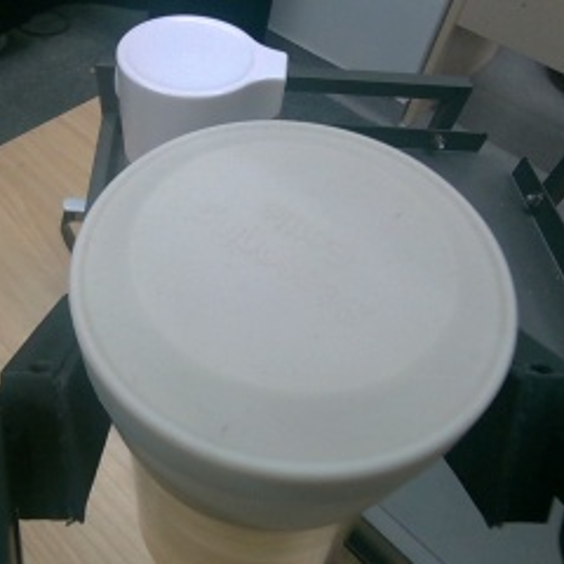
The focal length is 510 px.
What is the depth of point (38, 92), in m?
1.51
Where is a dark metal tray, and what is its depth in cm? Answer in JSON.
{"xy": [546, 301], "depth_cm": 29.0}
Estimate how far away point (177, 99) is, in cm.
18.0
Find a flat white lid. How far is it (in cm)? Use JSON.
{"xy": [290, 292], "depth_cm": 5.5}
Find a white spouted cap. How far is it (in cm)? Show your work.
Location: (184, 78)
Endpoints: (117, 97), (277, 49)
Apparent size = sqrt((277 - 117)**2 + (97 - 49)**2) = 167 px
True size ~ 6.4 cm
Distance from the camera = focal length * true size / apparent size = 510 * 6.4 / 167 = 19.5 cm
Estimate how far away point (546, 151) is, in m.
1.54
